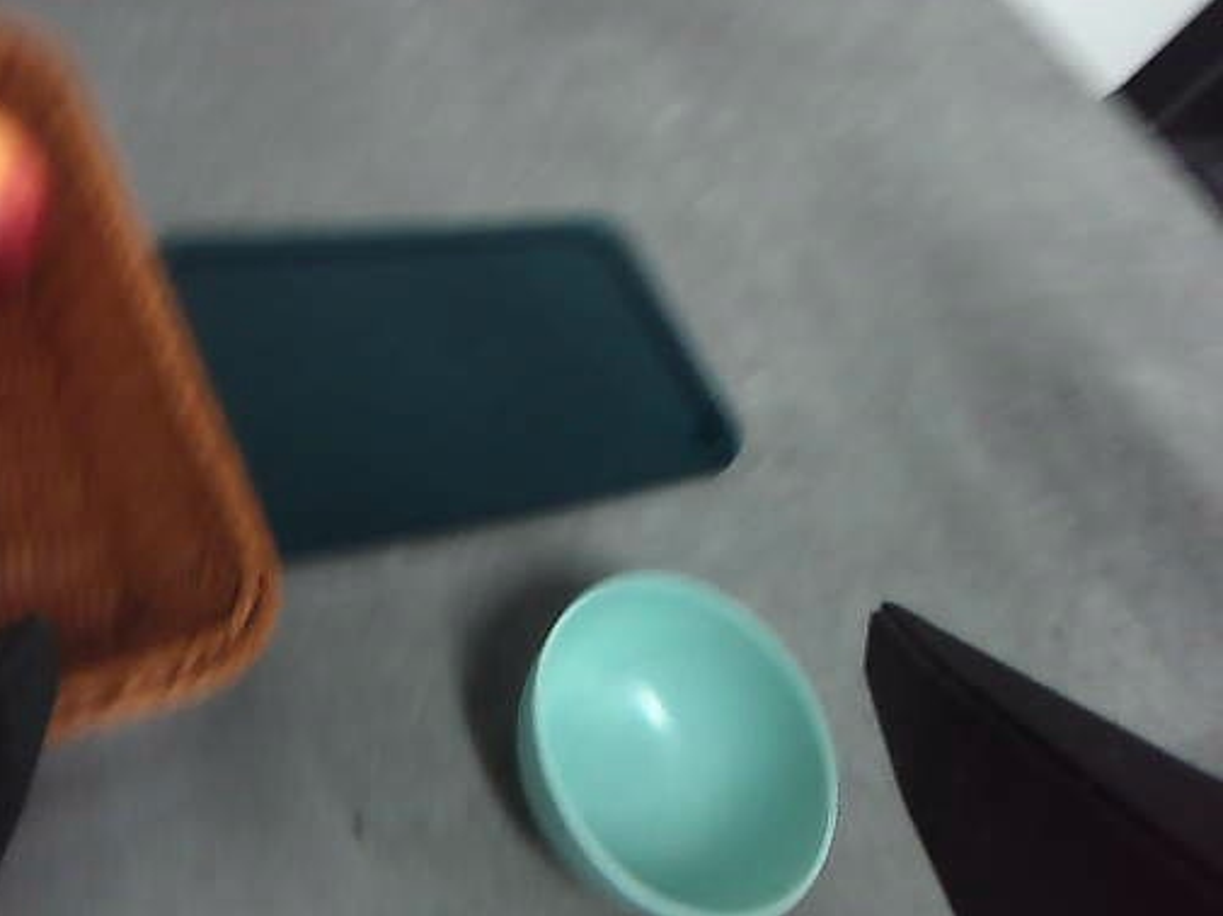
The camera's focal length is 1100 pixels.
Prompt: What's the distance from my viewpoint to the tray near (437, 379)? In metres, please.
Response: 0.497 m.

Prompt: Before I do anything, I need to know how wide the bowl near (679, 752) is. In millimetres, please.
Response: 121 mm.

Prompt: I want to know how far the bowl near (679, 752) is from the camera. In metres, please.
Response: 0.423 m.

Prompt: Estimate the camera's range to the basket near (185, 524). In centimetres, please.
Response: 36.7 cm.

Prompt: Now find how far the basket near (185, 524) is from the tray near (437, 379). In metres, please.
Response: 0.160 m.

